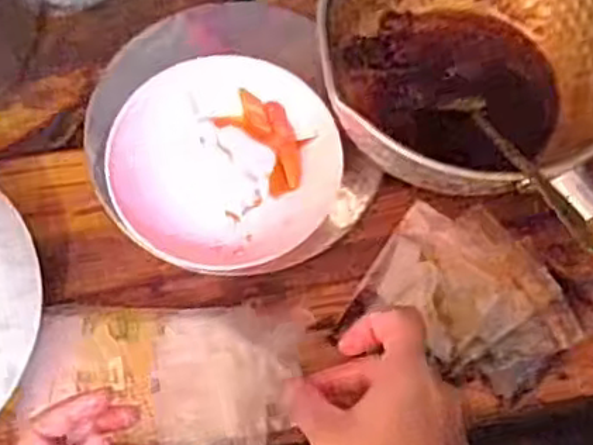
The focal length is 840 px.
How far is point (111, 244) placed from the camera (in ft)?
1.680

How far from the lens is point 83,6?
0.575 m

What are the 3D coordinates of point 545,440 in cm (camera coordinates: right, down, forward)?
(22.9, 20.4, 78.3)

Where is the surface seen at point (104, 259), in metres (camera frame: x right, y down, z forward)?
(-0.118, 0.023, 0.505)

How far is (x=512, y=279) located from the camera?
0.492 metres

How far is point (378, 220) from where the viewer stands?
0.527 m

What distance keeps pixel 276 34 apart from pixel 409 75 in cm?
15.6

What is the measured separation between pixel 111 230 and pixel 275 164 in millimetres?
109

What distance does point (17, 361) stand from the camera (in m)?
0.433

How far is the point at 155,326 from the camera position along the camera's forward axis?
0.472 m

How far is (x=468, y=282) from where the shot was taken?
49.1 centimetres

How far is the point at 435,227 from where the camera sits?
497mm

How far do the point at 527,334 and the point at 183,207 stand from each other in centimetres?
21.5

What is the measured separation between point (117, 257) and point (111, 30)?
17.8cm

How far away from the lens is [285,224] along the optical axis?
0.512 m

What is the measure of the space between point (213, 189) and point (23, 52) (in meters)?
0.157

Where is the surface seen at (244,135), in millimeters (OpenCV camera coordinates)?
(-34, -52, 533)
